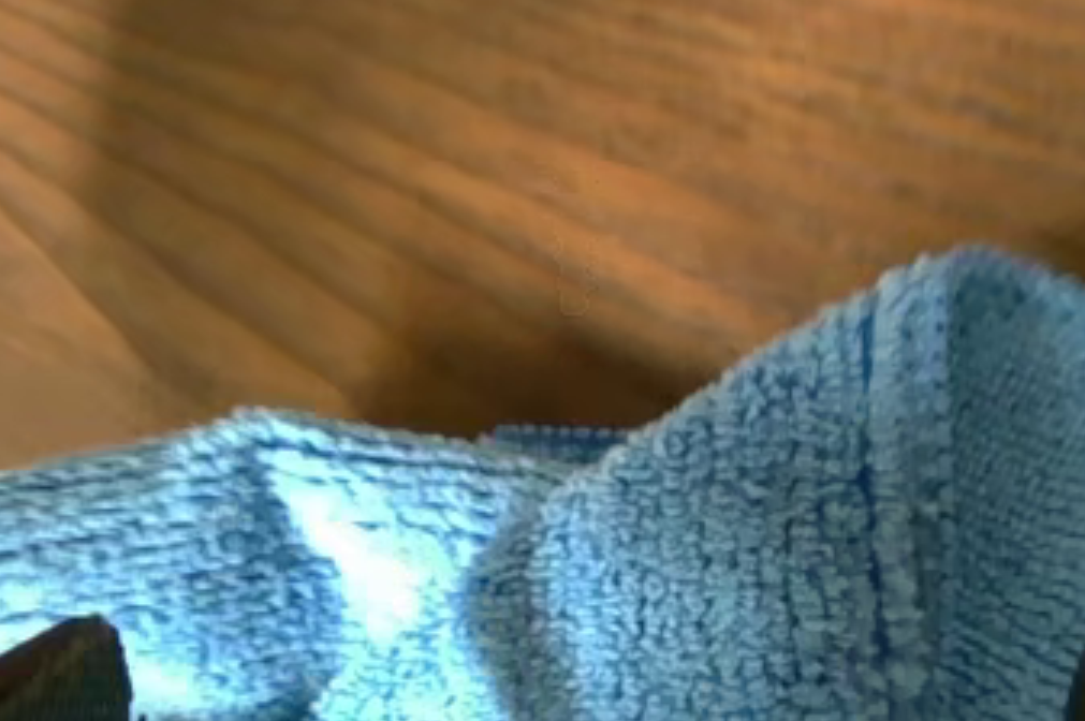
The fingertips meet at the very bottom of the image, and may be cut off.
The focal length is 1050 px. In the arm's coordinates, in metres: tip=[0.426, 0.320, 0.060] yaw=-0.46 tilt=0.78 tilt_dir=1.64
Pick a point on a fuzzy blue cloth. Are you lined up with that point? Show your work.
Fuzzy blue cloth: at (552, 664)
Spot straight below the gripper: (667, 686)
Error right in the picture ≈ -0.015 m
Error up in the picture ≈ 0.001 m
Picture right, in the arm's axes = (cos(yaw), sin(yaw)) = (cos(-0.46), sin(-0.46)) = (0.896, -0.444)
Picture up, in the arm's axes = (-sin(yaw), cos(yaw)) = (0.444, 0.896)
Move = error right × picture right + error up × picture up = -0.015 × (0.896, -0.444) + 0.001 × (0.444, 0.896) = (-0.013, 0.008) m
New position = tip + move = (0.426, 0.320) + (-0.013, 0.008) = (0.413, 0.328) m
Distance to move = √((-0.013)² + 0.008²) = 0.015 m
Lined up (within 0.02 m)? 0.015 < 0.02, so yes
